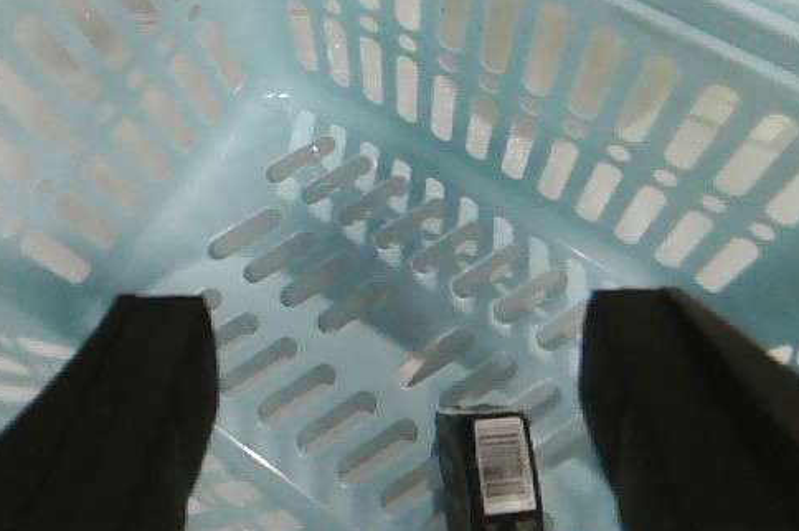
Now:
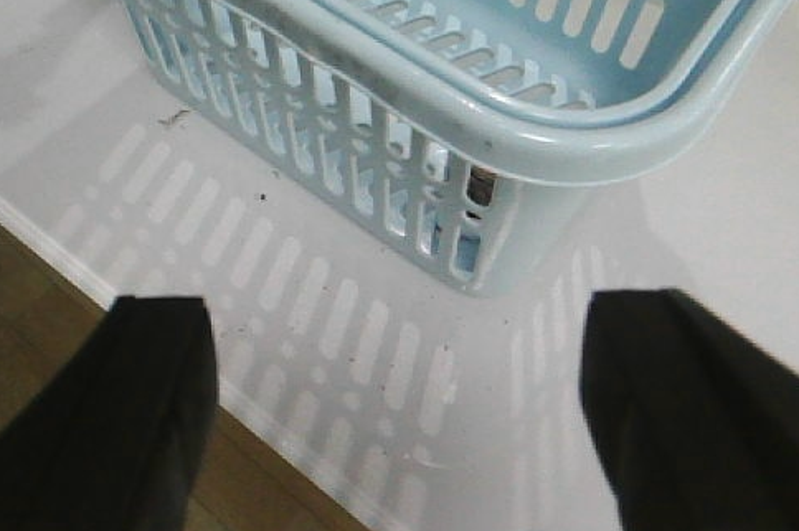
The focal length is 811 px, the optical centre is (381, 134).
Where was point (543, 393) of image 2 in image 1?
out of view
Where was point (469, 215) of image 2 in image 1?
out of view
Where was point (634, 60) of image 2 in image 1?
[717, 285]
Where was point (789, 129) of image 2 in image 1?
out of view
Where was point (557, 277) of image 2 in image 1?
out of view
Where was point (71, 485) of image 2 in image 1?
on the gripper
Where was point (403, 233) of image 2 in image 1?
out of view
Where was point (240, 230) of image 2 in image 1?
out of view
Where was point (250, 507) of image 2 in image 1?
hidden
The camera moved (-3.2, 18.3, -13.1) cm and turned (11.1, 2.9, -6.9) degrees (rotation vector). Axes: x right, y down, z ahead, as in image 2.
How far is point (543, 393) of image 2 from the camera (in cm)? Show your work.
In image 1: out of view, so can't triangulate
Depth ≈ 38.3 cm
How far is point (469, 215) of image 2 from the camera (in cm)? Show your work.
In image 1: out of view, so can't triangulate
Depth ≈ 35.1 cm
